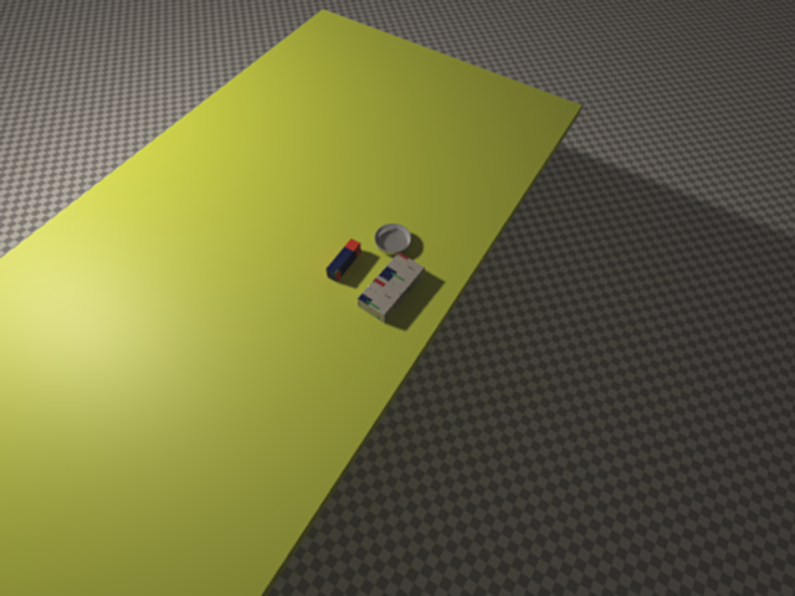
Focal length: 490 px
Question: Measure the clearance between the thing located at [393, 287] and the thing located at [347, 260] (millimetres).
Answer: Approximately 62 millimeters

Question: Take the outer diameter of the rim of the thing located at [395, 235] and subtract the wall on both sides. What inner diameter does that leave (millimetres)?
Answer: Approximately 66 millimeters

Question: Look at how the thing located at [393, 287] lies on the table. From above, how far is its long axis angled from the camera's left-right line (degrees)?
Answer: Approximately 54 degrees

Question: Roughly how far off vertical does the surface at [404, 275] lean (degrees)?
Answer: Approximately 90 degrees

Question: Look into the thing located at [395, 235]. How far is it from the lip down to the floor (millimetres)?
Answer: Approximately 14 millimeters

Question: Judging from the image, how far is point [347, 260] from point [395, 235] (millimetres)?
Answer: Approximately 119 millimeters

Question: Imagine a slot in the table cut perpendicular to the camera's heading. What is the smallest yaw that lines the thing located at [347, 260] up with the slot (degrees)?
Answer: Approximately 59 degrees

